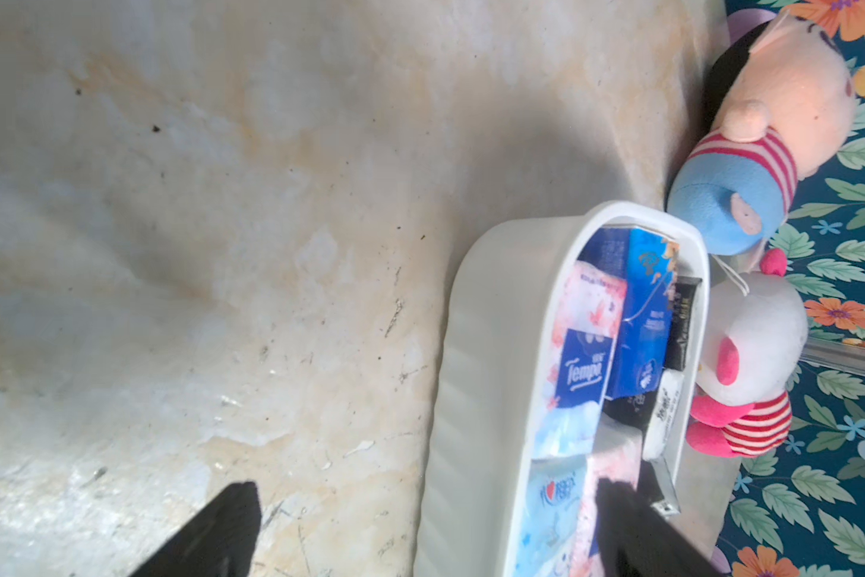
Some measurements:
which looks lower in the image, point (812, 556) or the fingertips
point (812, 556)
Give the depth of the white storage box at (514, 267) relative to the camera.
about 14.8 centimetres
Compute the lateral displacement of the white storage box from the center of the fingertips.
right by 2.9 centimetres
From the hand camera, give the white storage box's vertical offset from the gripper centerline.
up by 2.4 centimetres
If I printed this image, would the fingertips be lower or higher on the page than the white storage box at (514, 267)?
lower
